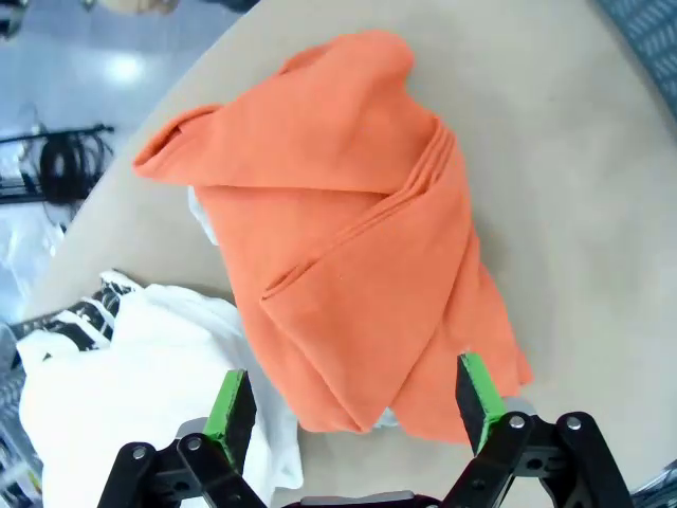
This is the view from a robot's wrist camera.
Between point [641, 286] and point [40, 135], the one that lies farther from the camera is point [40, 135].
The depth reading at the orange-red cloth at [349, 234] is 20.4 cm.
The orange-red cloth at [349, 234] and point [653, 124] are 24.9 cm apart.
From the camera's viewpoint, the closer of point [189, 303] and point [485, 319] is point [485, 319].
